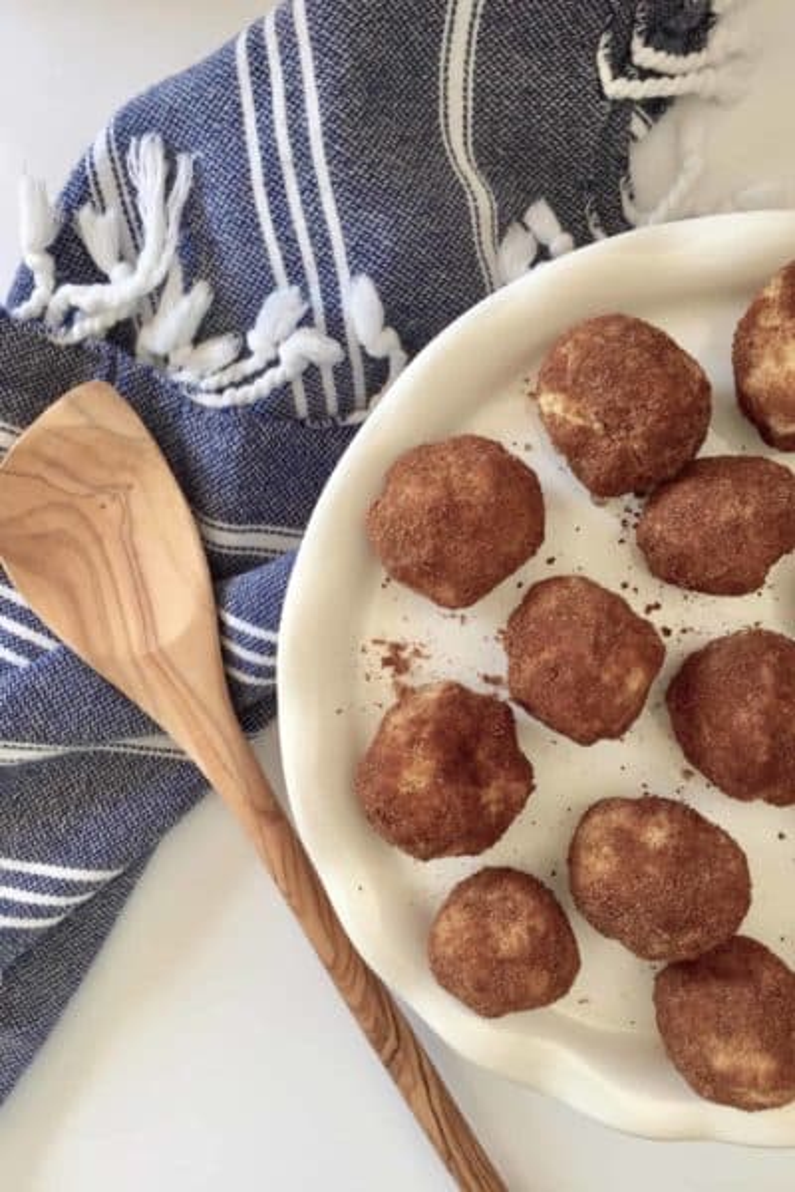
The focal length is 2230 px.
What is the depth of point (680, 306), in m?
0.593
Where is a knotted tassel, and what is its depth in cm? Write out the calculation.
Location: (36, 245)
Endpoints: (36, 179), (38, 316)
Apparent size = √((38 - 36)² + (316 - 179)²) = 137 px
Actual size ≈ 3.8 cm
Depth = focal length · actual size / apparent size = 2230 · 3.8 / 137 = 61.9 cm
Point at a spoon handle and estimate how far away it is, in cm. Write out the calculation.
Location: (350, 968)
Endpoints: (227, 738), (485, 1191)
Apparent size = √((485 - 227)² + (1191 - 738)²) = 521 px
Actual size ≈ 14.3 cm
Depth = focal length · actual size / apparent size = 2230 · 14.3 / 521 = 61.2 cm
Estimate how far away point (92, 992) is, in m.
0.641
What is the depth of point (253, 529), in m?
0.620
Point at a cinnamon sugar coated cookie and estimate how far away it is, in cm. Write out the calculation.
Location: (623, 404)
Endpoints: (577, 324), (666, 479)
Apparent size = √((666 - 577)² + (479 - 324)²) = 179 px
Actual size ≈ 4.5 cm
Depth = focal length · actual size / apparent size = 2230 · 4.5 / 179 = 56.1 cm
